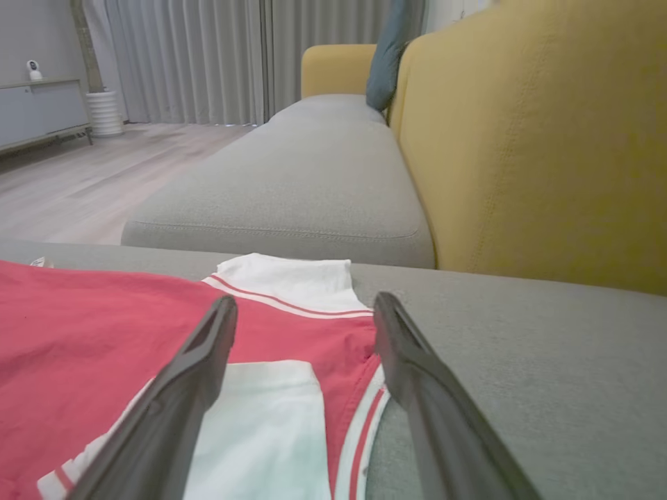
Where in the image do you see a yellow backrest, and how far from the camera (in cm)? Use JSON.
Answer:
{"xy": [551, 138], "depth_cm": 41.2}

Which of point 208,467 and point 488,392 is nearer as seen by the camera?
point 208,467

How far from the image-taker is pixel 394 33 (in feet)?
5.219

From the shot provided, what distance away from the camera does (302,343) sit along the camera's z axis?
0.797 ft

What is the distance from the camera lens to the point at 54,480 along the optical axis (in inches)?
5.79

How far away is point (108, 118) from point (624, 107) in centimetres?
359.7

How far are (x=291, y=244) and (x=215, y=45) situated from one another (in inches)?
141.81

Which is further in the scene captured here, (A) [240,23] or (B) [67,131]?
(A) [240,23]

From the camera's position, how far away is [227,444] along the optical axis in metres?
0.164

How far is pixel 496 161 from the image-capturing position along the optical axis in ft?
1.478

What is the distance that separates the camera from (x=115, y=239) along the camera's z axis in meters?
1.224

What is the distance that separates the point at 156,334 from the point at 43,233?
4.706ft

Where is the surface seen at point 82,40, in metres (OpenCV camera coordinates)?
(-2.088, -1.757, 2.724)

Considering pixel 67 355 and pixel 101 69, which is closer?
pixel 67 355

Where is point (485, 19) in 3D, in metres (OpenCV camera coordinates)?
(0.229, -0.350, 0.560)

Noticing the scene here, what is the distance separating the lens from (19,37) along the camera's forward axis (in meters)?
2.326

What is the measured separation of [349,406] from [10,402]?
21.3 cm

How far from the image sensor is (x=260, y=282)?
0.313 m
